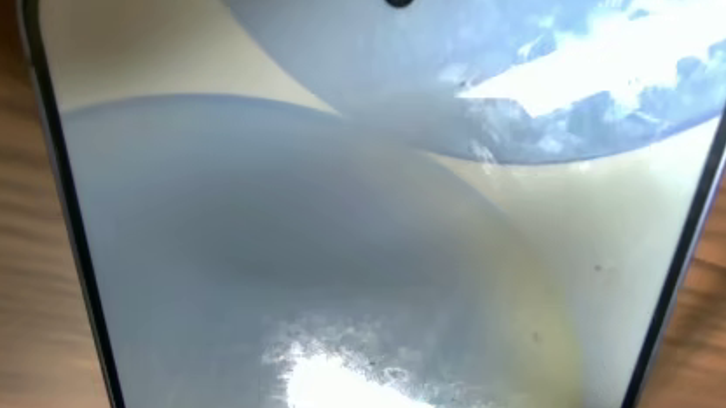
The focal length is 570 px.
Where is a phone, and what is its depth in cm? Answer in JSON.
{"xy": [390, 143], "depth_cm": 6.1}
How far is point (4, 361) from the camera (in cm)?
13.4
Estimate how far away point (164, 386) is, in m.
0.077
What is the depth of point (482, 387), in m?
0.077
